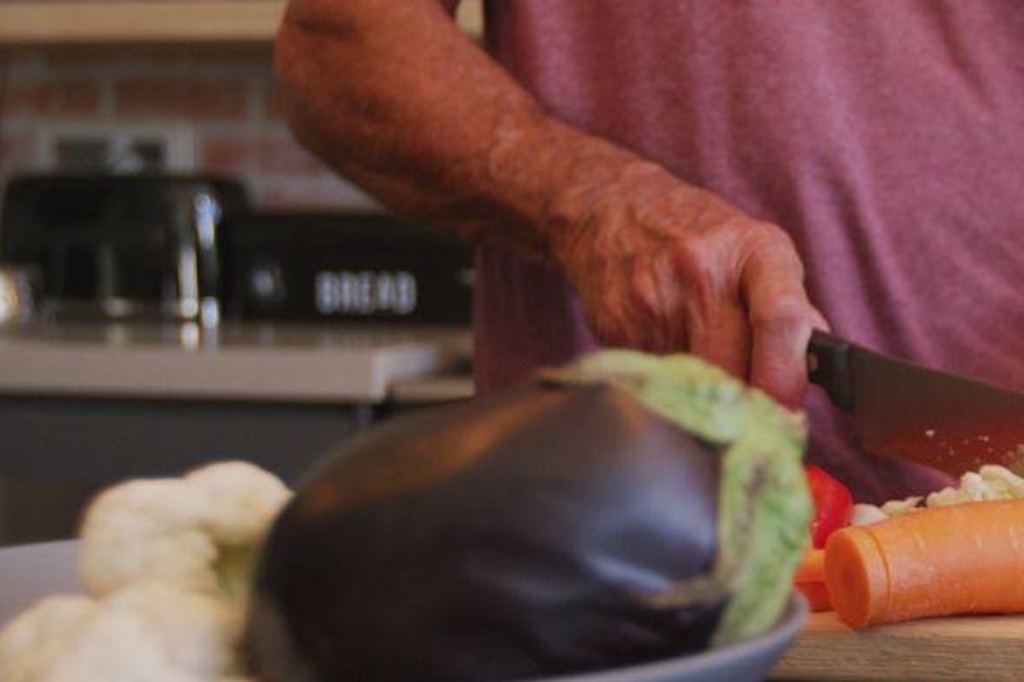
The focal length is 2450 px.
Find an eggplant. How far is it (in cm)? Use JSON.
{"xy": [534, 534], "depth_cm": 59.6}
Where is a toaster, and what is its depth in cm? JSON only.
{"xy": [124, 241], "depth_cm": 249.1}
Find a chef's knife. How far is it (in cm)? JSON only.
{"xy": [1010, 429], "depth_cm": 111.3}
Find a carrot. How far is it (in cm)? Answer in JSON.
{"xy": [979, 559], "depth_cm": 96.3}
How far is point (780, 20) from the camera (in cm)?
131.6
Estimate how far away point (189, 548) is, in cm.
66.5
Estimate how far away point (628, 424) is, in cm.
61.2
